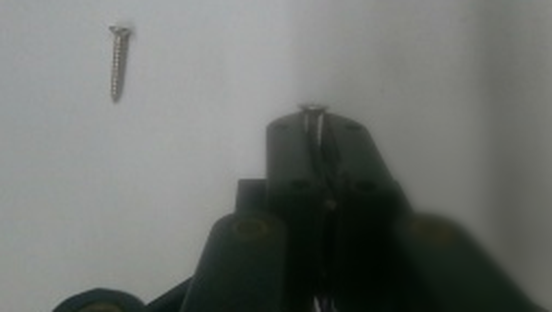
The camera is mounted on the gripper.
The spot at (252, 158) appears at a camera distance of 0.161 m.
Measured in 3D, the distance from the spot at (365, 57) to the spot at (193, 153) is 0.067 m.
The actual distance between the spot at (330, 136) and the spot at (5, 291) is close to 0.129 m.
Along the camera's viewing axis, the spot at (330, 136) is 0.099 m out.
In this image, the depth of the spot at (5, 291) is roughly 0.159 m.
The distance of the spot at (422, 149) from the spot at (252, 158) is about 0.059 m.
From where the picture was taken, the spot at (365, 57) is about 0.160 m away.
